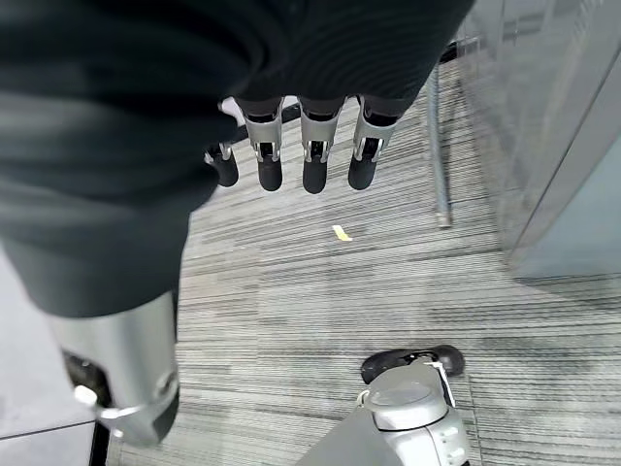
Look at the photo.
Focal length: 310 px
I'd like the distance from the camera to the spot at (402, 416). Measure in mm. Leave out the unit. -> 296
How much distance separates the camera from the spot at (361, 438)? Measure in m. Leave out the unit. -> 0.286
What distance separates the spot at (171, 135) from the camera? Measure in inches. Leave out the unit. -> 1.9
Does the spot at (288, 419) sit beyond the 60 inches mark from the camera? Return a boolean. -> false
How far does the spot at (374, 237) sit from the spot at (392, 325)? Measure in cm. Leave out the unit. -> 19.6
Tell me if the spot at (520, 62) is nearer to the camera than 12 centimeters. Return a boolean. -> false
